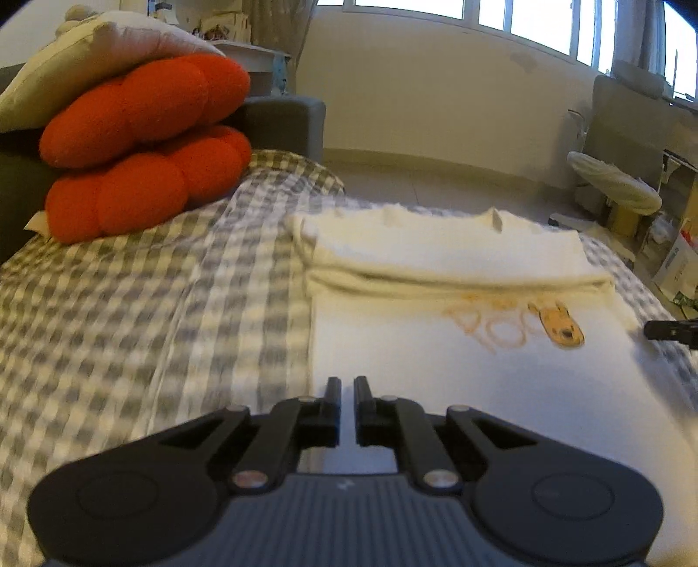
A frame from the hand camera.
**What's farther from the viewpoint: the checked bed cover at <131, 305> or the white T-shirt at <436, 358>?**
The checked bed cover lies farther out.

